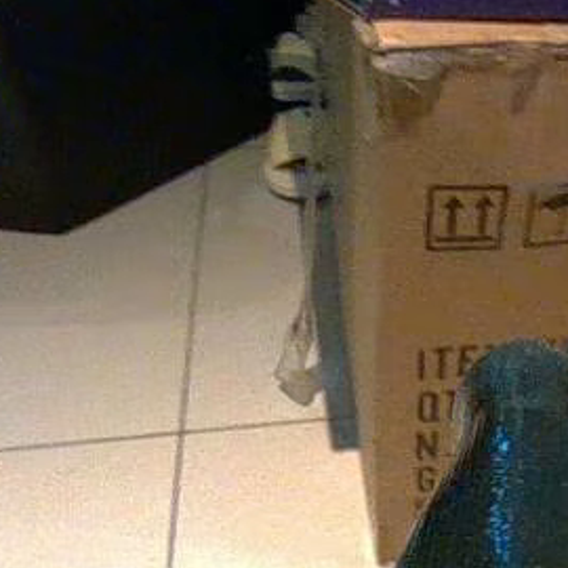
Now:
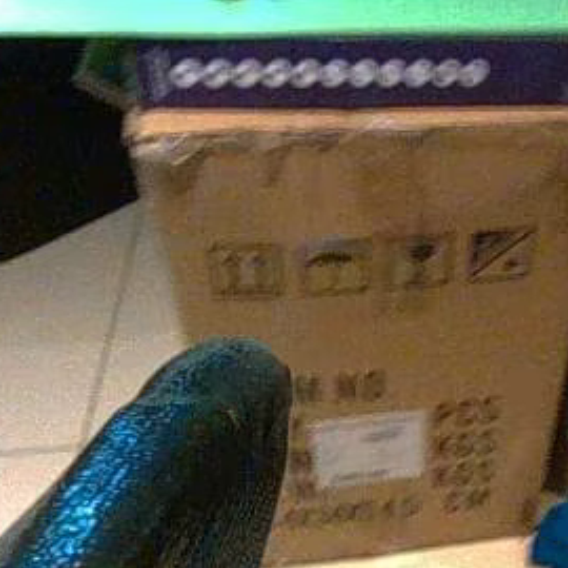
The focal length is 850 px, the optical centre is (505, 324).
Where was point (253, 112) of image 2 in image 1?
[493, 24]
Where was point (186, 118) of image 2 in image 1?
[424, 28]
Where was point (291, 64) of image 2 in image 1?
out of view
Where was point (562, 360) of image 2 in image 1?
out of view
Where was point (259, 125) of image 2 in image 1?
[508, 37]
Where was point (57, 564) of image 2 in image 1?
on the gripper
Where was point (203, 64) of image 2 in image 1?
out of view
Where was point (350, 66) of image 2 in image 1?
out of view
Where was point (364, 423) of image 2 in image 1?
hidden
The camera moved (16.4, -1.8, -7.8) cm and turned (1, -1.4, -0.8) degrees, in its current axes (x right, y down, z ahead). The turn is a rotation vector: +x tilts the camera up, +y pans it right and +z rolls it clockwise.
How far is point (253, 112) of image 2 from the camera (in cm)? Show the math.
Match in image 1: (493, 24)
Lens distortion: small
Without the rotation = (493, 24) rotated by (-1, 1.4, 0.8) degrees = (518, 41)
Shift in x = 518 - 253 = 265 px
Pixels from centre = 518 - 505 = 13 px
Depth = (focal length × move right - pixels from centre × move ahead) / shift = (850 × 16.4 - 13 × (-7.8)) / 265 = (13940 - (-101.4)) / 265 = 14041.4 / 265 = 53.0 cm
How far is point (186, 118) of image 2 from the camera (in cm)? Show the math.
Match in image 1: (424, 28)
Lens distortion: small
Without the rotation = (424, 28) rotated by (-1, 1.4, 0.8) degrees = (449, 44)
Shift in x = 449 - 186 = 263 px
Pixels from centre = 449 - 505 = -56 px
Depth = (focal length × move right - pixels from centre × move ahead) / shift = (850 × 16.4 - (-56) × (-7.8)) / 263 = (13940 - 436.8) / 263 = 13503.2 / 263 = 51.3 cm
